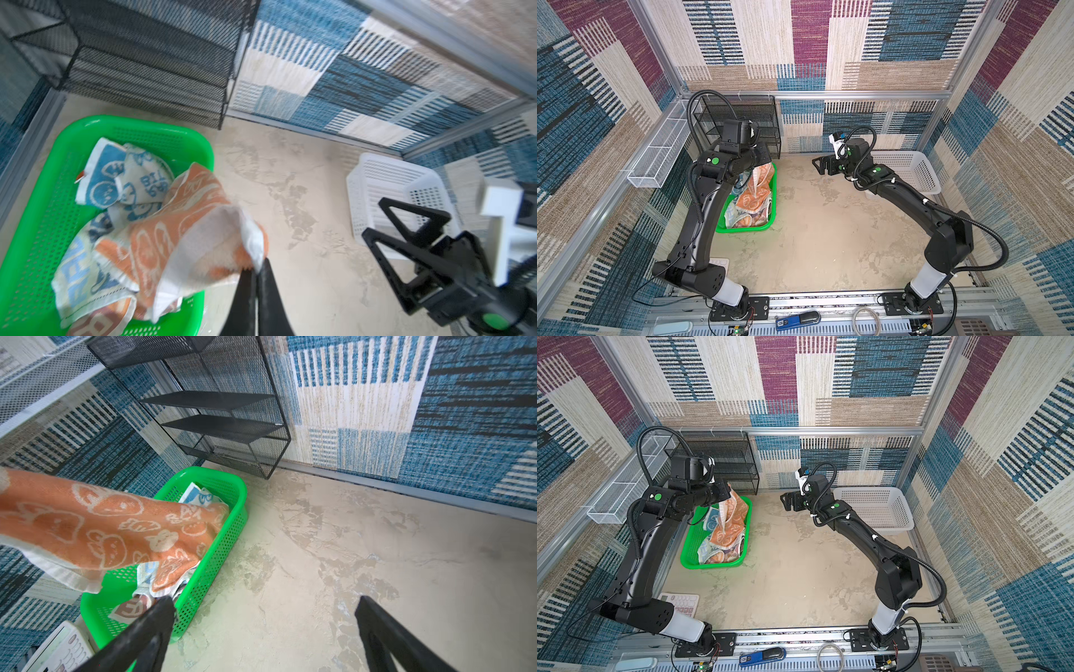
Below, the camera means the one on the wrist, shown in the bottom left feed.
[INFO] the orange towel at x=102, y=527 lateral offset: left: 22.4 cm
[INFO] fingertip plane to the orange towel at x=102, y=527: 16.0 cm
